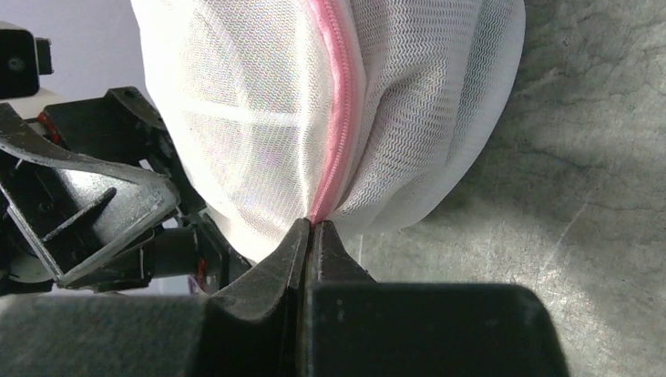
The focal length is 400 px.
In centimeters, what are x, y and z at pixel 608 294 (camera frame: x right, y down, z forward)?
(9.1, 3.5, 13.1)

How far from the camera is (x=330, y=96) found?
0.123 m

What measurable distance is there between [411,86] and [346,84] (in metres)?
0.021

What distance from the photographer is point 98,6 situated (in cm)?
62.4

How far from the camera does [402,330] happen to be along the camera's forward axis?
0.104 ft

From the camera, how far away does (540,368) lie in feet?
0.098

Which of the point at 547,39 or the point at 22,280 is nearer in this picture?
the point at 547,39

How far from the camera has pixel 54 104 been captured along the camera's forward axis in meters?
0.228

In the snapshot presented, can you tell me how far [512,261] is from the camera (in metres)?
0.159

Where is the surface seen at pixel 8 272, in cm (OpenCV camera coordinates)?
(-22.8, 5.9, 27.5)

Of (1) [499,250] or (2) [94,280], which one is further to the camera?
(2) [94,280]

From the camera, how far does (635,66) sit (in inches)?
4.85

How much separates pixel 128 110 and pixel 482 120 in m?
0.211

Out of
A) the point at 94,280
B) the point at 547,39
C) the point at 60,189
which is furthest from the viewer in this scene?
the point at 94,280

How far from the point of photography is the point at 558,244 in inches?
5.67

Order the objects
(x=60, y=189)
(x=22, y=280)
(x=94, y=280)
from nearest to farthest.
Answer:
(x=60, y=189), (x=22, y=280), (x=94, y=280)

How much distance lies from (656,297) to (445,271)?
0.082 metres

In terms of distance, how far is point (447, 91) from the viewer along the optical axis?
0.126 meters

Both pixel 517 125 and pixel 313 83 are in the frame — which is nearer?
pixel 313 83

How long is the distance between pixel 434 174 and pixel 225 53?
87mm

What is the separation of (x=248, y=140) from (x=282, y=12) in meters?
0.046

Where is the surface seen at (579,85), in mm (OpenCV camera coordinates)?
(87, -36, 137)

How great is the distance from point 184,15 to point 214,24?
1.2cm
